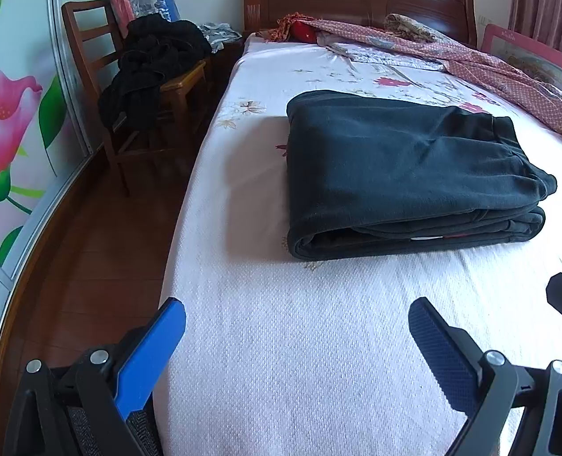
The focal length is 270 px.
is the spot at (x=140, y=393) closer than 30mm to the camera no
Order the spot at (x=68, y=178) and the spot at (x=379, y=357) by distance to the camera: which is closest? spot at (x=379, y=357)
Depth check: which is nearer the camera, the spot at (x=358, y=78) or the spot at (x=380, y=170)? spot at (x=380, y=170)
